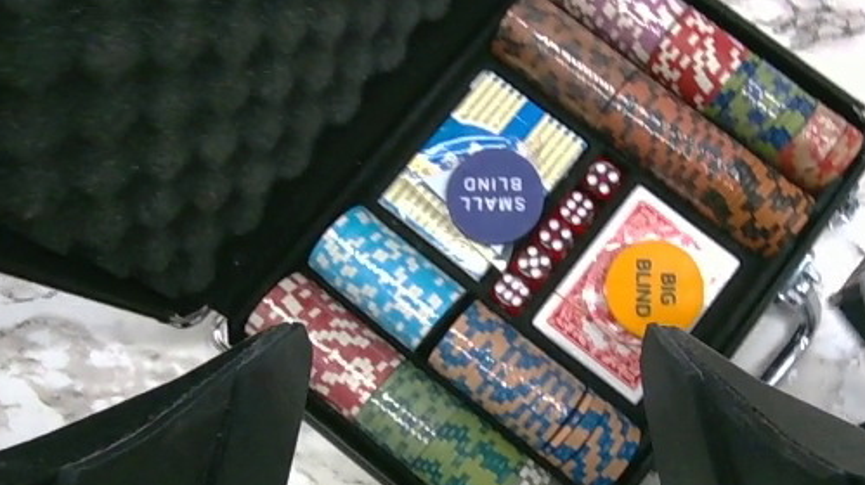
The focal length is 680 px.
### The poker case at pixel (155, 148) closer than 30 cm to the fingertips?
yes

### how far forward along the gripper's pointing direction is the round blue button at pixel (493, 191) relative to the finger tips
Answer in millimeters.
155 mm

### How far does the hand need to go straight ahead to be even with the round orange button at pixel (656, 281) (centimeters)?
12.1 cm

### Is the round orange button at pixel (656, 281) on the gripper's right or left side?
right

